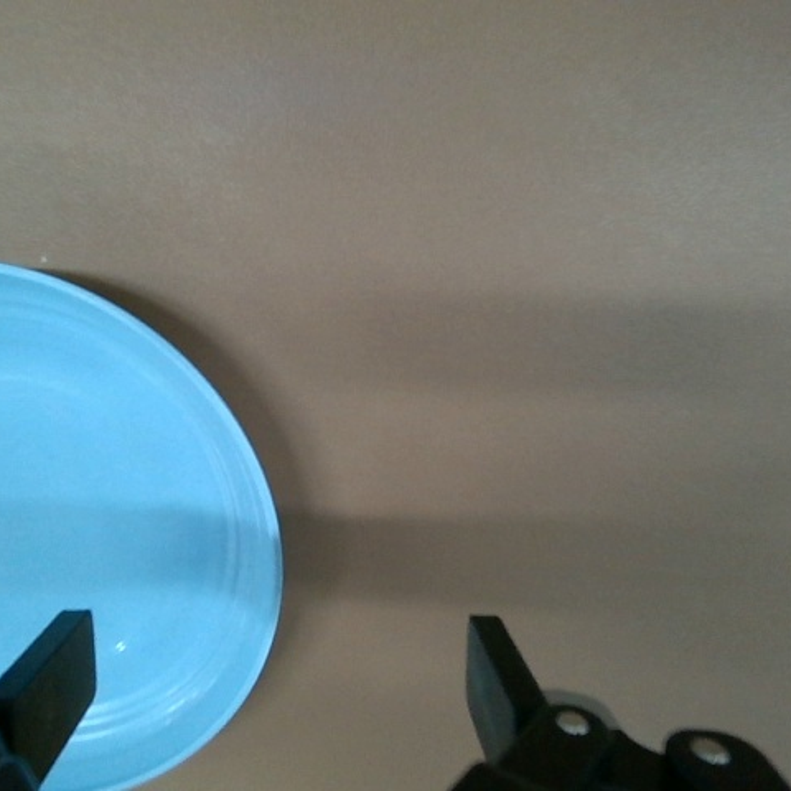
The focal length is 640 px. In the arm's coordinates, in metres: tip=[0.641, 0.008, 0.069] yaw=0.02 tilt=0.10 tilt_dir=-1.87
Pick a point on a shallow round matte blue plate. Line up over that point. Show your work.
Shallow round matte blue plate: pixel (14, 519)
Spot straight below the gripper: (303, 521)
Error right in the image: about -0.105 m
Error up in the image: about 0.002 m
Image right, in the arm's axes = (cos(yaw), sin(yaw)) = (cos(0.02), sin(0.02)) = (1.000, 0.020)
Image up, in the arm's axes = (-sin(yaw), cos(yaw)) = (-0.020, 1.000)
Move = error right * image right + error up * image up = -0.105 * (1.000, 0.020) + 0.002 * (-0.020, 1.000) = (-0.105, 0.000) m
New position = tip + move = (0.641, 0.008) + (-0.105, 0.000) = (0.536, 0.008) m
Distance to move = sqrt((-0.105)^2 + 0.000^2) = 0.105 m
Lined up before moving (within 0.02 m)? 0.105 >= 0.02, so no
